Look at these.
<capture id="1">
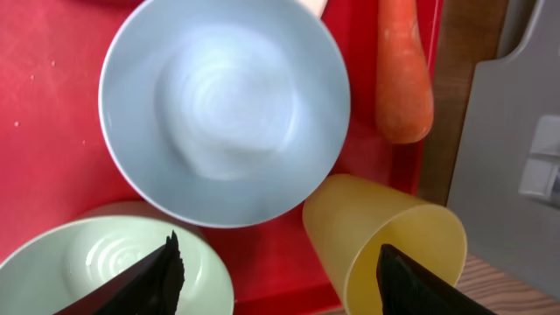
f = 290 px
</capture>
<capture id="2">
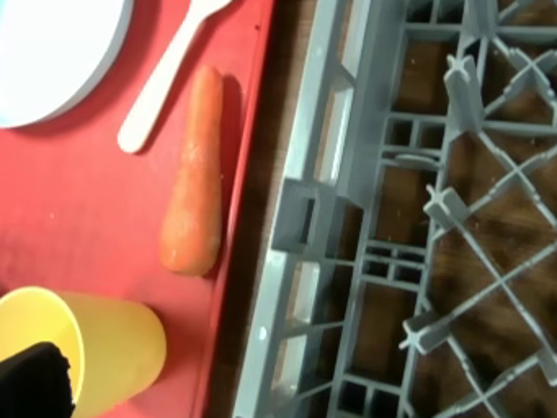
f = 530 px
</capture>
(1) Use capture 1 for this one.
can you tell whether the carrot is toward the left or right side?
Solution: right
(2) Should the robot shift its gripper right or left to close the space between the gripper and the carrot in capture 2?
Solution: left
